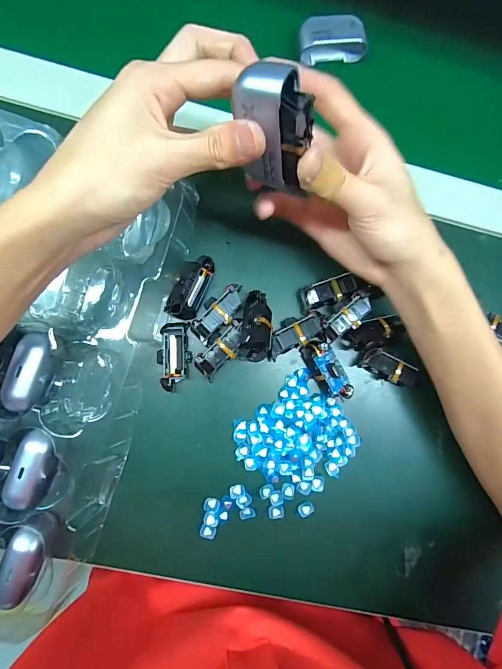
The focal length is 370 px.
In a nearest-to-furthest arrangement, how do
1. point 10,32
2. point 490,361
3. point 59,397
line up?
1. point 490,361
2. point 59,397
3. point 10,32

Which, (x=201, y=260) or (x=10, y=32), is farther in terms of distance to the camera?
(x=10, y=32)

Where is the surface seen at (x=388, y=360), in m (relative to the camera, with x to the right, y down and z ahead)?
(0.114, 0.021, 0.306)

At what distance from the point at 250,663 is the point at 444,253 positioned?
0.930ft

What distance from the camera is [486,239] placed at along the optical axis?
1.104 ft

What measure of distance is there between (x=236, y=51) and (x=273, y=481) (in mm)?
300

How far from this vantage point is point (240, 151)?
0.184 meters

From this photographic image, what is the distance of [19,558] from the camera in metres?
0.259

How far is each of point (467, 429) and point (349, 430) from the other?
3.49 inches

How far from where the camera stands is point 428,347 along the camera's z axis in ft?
0.901

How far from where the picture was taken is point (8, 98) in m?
0.302

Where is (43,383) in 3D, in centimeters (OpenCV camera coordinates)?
(-15.5, 3.7, 27.6)

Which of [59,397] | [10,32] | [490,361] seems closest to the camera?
[490,361]

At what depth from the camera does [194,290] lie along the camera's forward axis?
29.4 centimetres

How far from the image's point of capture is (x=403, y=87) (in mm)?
469

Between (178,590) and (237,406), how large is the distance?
0.486 feet

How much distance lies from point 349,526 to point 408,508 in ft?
0.175

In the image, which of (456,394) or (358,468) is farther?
(358,468)

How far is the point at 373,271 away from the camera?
26.3 centimetres

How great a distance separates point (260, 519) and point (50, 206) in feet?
0.886

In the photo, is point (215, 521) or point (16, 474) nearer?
point (16, 474)

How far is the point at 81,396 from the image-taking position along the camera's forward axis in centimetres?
30.3

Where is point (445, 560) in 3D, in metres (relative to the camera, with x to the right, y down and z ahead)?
(0.168, 0.195, 0.320)
